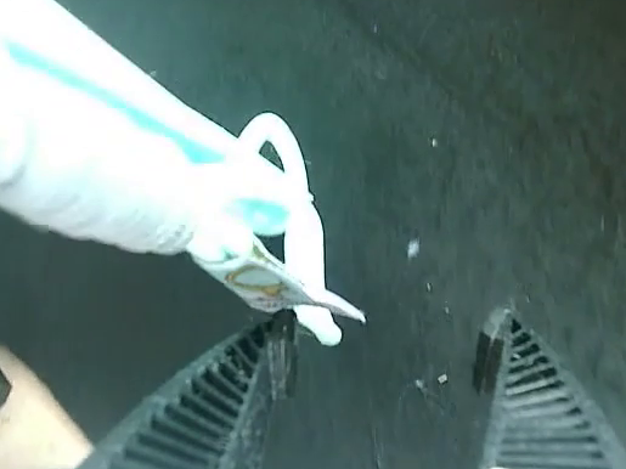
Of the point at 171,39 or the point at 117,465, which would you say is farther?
the point at 171,39

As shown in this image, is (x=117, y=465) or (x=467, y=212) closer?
(x=117, y=465)

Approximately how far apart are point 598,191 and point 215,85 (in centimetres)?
17.0

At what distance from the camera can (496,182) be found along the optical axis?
0.761 ft

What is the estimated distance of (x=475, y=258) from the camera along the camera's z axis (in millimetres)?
224

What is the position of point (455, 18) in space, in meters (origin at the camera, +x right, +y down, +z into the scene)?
(0.064, -0.098, 0.248)

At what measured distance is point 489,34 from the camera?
9.70 inches

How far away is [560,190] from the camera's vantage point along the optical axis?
0.226 metres

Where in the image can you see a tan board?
(18, 430)

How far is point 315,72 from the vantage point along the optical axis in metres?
0.242

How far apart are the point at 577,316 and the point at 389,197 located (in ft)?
0.288

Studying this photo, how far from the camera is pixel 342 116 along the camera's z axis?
9.36 inches

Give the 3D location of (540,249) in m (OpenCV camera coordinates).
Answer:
(0.092, 0.006, 0.219)

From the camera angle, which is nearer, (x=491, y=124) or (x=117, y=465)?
(x=117, y=465)

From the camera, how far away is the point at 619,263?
0.687 ft

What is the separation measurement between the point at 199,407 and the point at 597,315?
0.166 meters

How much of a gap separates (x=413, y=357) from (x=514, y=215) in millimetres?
73

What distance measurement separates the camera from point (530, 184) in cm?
23.0
